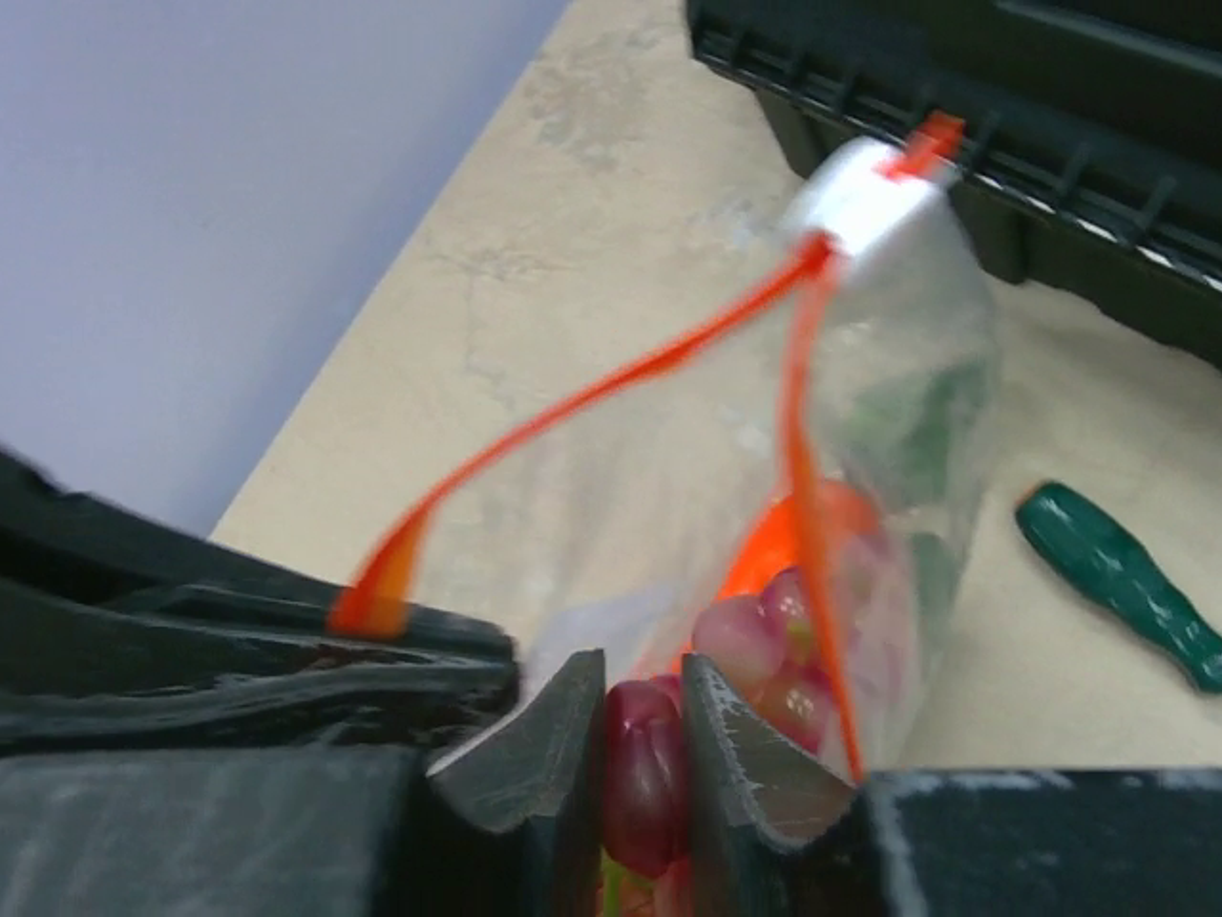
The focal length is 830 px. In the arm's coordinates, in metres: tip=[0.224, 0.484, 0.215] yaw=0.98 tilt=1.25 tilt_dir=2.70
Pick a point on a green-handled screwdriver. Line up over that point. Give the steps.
Green-handled screwdriver: pixel (1095, 553)
Spot straight below the gripper: (872, 789)
Error right in the image ≈ 0.091 m
Error up in the image ≈ 0.068 m
Image right, in the arm's axes = (cos(yaw), sin(yaw)) = (cos(0.98), sin(0.98)) = (0.557, 0.830)
Image up, in the arm's axes = (-sin(yaw), cos(yaw)) = (-0.830, 0.557)
Move = error right × image right + error up × image up = 0.091 × (0.557, 0.830) + 0.068 × (-0.830, 0.557) = (-0.006, 0.113) m
Target = tip + move = (0.224, 0.484) + (-0.006, 0.113) = (0.218, 0.597) m
Distance to move = √((-0.006)² + 0.113²) = 0.113 m
Lined up before the move (within 0.02 m)? 0.113 ≥ 0.02, so no
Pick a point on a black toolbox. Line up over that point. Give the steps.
Black toolbox: pixel (1205, 163)
Spot straight below the gripper: (872, 789)
Error right in the image ≈ 0.131 m
Error up in the image ≈ 0.130 m
Image right, in the arm's axes = (cos(yaw), sin(yaw)) = (cos(0.98), sin(0.98)) = (0.557, 0.830)
Image up, in the arm's axes = (-sin(yaw), cos(yaw)) = (-0.830, 0.557)
Move = error right × image right + error up × image up = 0.131 × (0.557, 0.830) + 0.130 × (-0.830, 0.557) = (-0.035, 0.181) m
Target = tip + move = (0.224, 0.484) + (-0.035, 0.181) = (0.189, 0.665) m
Distance to move = √((-0.035)² + 0.181²) = 0.184 m
Lined up before the move (within 0.02 m)? 0.184 ≥ 0.02, so no
